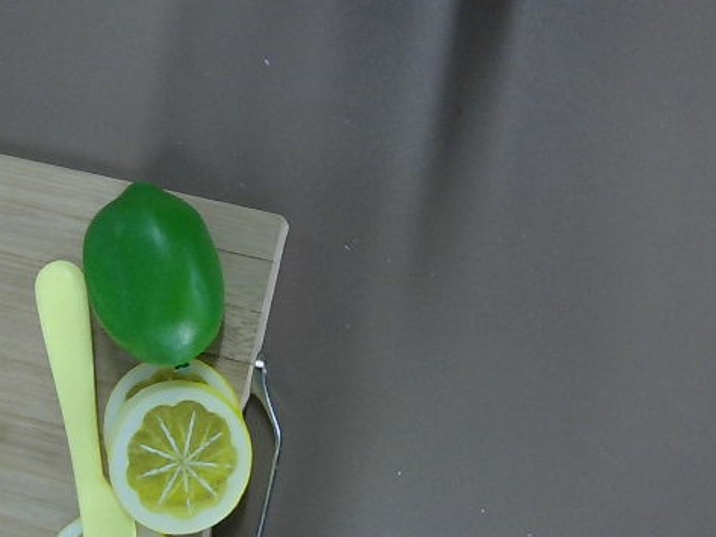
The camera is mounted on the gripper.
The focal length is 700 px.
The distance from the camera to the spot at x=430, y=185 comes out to 0.317m.
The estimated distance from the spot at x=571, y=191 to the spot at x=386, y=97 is 0.092m.
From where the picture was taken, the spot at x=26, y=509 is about 0.290m away.
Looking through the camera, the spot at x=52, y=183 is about 0.301m away.
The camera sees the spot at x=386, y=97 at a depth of 0.320m.
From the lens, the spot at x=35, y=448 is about 0.292m away.
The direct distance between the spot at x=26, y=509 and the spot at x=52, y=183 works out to 0.142m.
